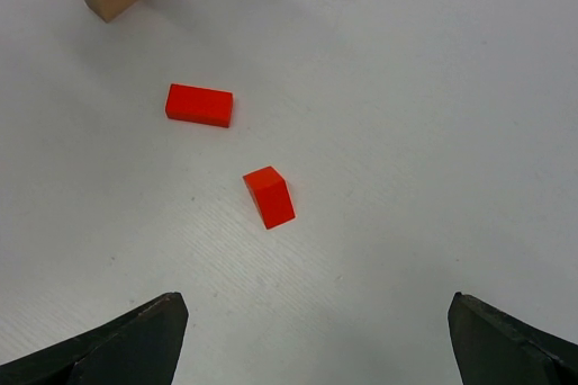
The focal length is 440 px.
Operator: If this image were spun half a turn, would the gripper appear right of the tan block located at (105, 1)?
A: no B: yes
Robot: A: no
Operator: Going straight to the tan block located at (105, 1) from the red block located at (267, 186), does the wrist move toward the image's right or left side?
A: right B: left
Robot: B: left
